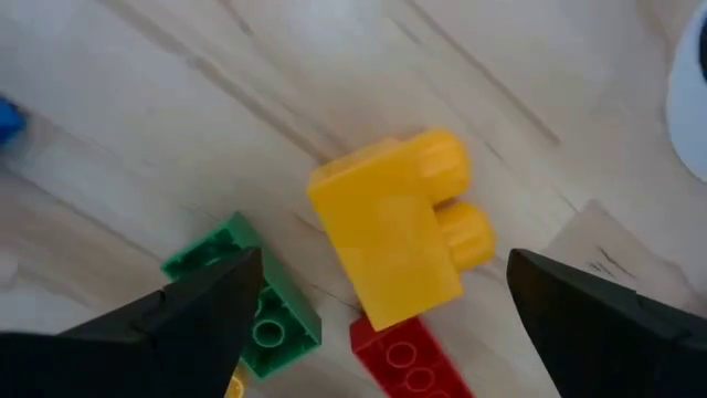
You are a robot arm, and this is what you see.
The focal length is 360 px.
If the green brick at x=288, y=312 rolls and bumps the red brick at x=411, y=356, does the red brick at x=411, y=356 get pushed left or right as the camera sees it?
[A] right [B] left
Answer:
[A] right
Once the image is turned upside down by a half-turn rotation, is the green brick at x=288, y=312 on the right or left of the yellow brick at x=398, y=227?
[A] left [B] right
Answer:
[B] right
